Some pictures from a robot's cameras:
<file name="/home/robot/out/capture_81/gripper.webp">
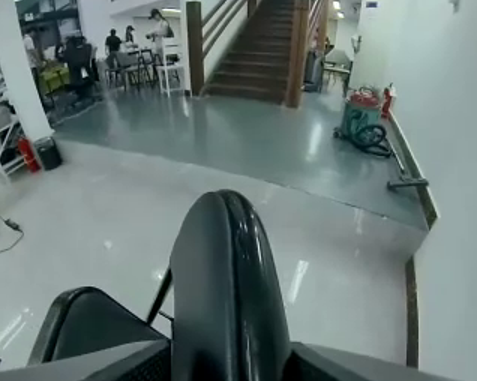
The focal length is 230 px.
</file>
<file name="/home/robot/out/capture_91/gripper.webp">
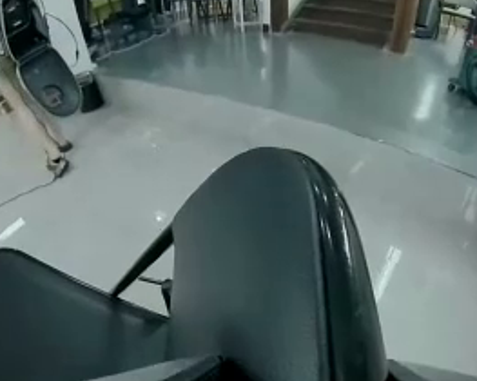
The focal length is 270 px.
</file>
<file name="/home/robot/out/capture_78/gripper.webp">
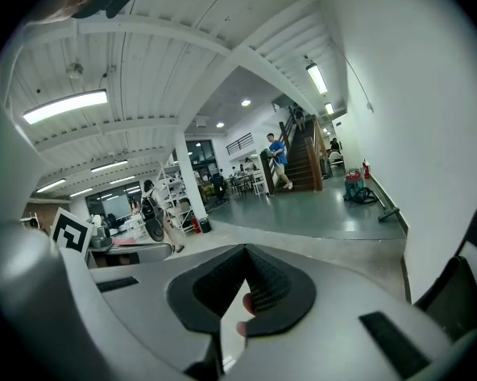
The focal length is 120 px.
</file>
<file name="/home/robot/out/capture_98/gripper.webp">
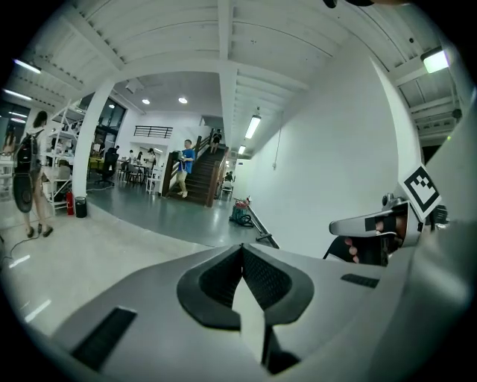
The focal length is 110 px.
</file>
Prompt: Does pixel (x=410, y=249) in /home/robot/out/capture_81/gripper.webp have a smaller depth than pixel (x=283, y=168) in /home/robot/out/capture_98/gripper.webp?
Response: Yes

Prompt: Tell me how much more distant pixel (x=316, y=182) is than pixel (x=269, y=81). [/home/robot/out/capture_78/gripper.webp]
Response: 88 centimetres

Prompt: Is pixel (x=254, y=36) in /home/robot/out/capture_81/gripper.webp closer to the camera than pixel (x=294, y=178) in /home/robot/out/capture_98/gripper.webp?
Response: No

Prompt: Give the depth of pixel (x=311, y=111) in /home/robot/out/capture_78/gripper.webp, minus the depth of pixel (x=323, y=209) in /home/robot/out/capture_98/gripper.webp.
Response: 255 centimetres

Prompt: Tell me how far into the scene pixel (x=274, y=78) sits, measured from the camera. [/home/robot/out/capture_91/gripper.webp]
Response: 172 centimetres

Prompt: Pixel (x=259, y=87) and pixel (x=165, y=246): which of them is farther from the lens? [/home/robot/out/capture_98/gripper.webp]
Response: Pixel (x=259, y=87)

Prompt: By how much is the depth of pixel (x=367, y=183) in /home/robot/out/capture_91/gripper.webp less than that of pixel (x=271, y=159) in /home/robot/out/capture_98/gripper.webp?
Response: 133 centimetres

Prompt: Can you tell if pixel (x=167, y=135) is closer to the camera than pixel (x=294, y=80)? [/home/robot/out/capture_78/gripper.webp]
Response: No

